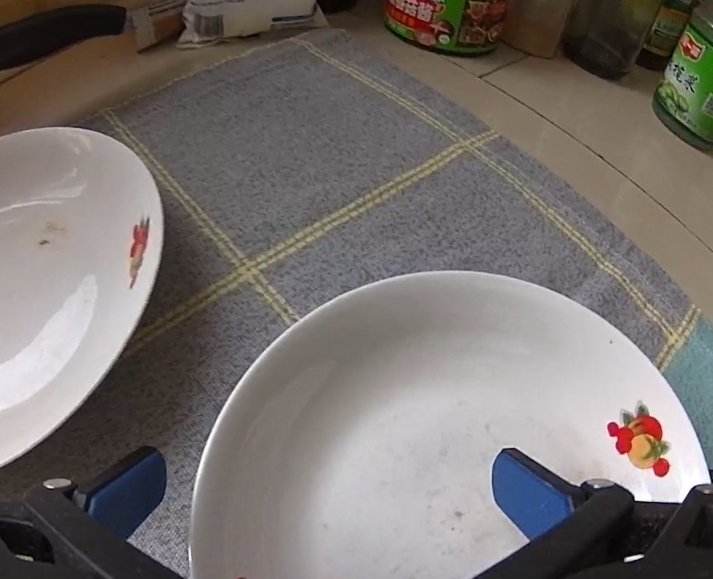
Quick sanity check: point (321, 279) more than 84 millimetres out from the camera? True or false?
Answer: True.
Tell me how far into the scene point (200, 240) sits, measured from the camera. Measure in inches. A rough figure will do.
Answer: 9 inches.
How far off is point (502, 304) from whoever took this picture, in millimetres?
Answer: 180 millimetres.
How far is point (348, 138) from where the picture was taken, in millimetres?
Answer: 269 millimetres.
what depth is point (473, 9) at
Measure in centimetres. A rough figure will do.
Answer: 31 centimetres.
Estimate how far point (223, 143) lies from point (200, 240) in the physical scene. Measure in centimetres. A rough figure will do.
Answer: 7 centimetres.
